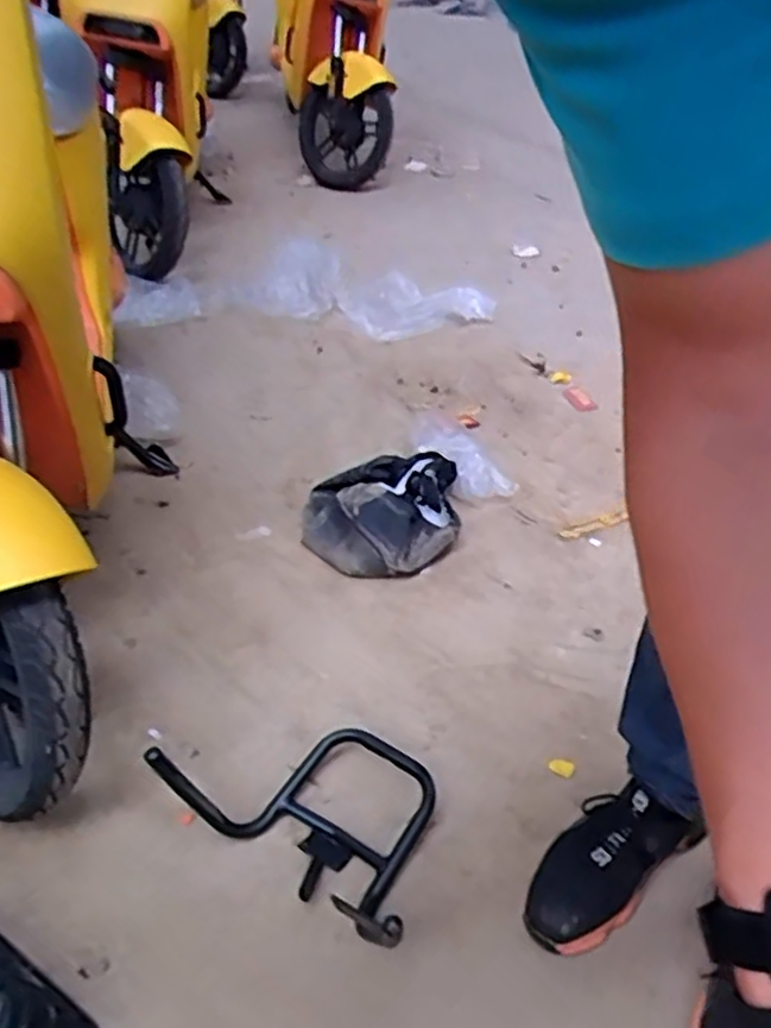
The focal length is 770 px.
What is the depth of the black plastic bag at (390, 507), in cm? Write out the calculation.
Edges: (302, 516), (459, 517)
Physical span: about 26.9 cm
Apparent span = sqrt((459 - 302)^2 + (517 - 516)^2) = 157 px
Distance = focal length * physical span / apparent span = 770 * 26.9 / 157 = 131.9 cm
